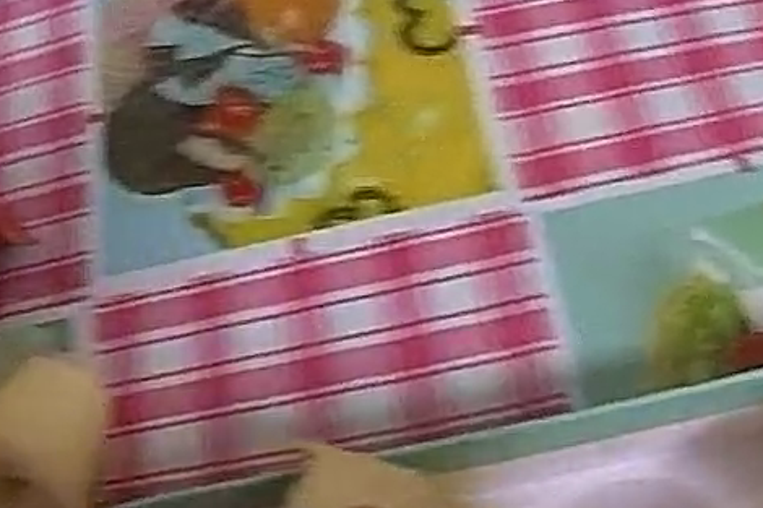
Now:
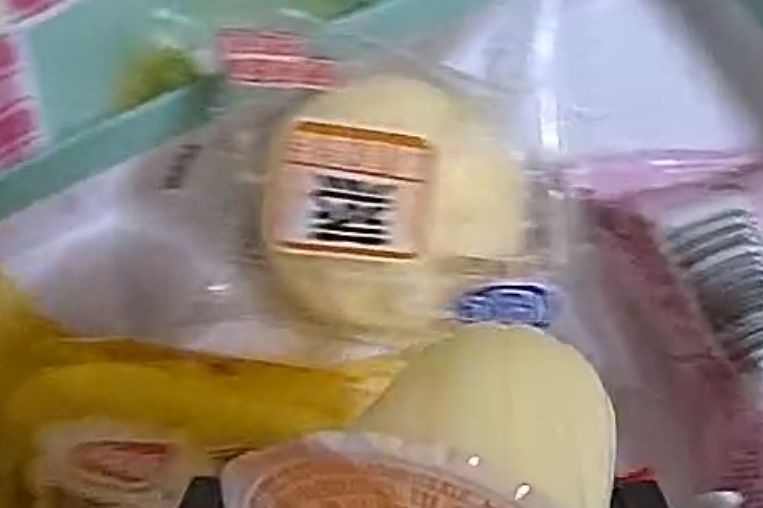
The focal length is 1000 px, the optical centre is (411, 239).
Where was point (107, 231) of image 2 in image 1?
[644, 476]
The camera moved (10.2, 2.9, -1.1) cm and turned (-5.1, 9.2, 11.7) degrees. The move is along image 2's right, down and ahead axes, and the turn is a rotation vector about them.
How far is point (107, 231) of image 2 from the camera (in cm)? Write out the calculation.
In image 1: (644, 476)
Lens distortion: too large to triangulate
Estimated depth: about 24.2 cm
